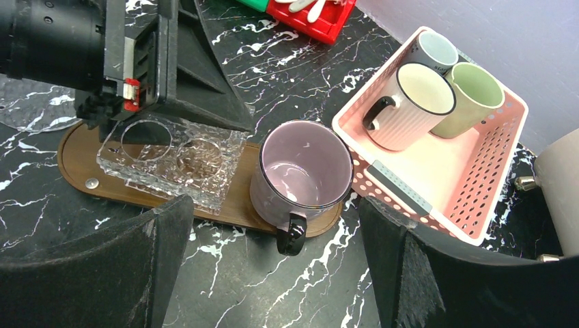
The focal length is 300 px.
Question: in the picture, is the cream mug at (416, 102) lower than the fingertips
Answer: No

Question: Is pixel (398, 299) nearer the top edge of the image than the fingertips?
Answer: No

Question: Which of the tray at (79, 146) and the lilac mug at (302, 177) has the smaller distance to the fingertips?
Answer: The lilac mug

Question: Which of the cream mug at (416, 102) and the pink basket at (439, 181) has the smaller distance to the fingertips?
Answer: The cream mug

